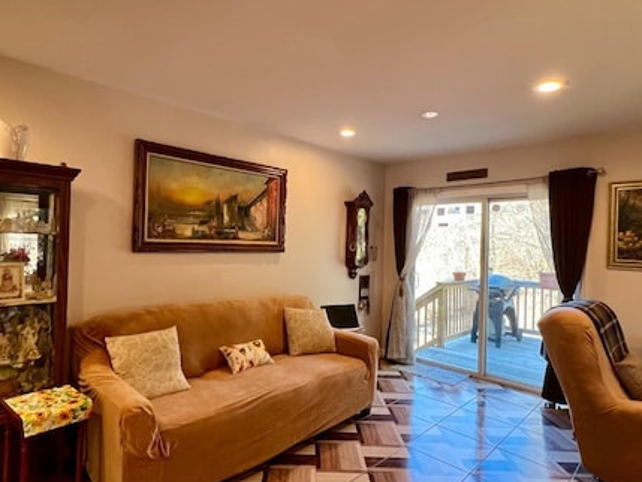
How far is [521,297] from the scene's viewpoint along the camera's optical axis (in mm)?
4156

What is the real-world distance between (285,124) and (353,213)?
1.45m

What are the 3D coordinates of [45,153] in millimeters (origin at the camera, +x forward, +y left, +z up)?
(2319, 1750, 556)

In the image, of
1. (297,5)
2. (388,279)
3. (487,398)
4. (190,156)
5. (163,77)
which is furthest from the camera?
(388,279)

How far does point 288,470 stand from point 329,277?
2.16m

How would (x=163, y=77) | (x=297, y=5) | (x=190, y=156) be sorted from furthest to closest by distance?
(x=190, y=156)
(x=163, y=77)
(x=297, y=5)

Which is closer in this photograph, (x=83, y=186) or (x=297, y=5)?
(x=297, y=5)

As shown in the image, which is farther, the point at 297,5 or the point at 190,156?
the point at 190,156

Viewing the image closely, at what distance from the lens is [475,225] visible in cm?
437

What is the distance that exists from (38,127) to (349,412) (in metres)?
2.98

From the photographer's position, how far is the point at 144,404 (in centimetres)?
184

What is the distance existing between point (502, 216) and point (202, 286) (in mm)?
3199

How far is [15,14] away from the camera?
173cm

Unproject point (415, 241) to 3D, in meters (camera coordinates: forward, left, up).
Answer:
(4.69, -1.15, -0.01)

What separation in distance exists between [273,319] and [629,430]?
251 centimetres

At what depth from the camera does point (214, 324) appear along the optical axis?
2.95 m

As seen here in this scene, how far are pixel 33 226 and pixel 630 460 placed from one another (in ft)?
12.1

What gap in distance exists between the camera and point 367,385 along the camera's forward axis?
125 inches

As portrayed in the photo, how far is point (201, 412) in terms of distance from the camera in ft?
6.91

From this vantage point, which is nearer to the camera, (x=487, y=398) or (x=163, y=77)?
(x=163, y=77)

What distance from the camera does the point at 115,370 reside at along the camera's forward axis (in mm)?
2224

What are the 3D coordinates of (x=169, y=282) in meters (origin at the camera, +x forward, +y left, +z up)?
(2.98, 1.22, -0.33)

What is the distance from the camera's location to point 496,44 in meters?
1.96
